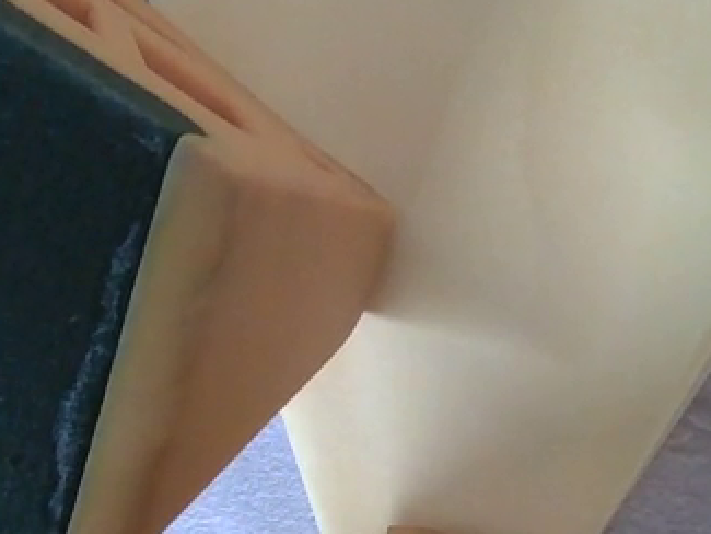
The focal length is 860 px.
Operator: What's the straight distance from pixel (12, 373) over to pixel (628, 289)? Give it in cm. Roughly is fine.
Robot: 5
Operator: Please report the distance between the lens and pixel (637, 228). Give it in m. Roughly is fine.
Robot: 0.07
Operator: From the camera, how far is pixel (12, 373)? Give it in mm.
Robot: 50
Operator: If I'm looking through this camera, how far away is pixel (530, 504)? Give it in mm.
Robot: 84
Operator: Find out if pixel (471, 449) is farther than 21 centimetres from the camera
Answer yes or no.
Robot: No.
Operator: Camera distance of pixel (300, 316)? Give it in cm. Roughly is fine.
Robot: 7
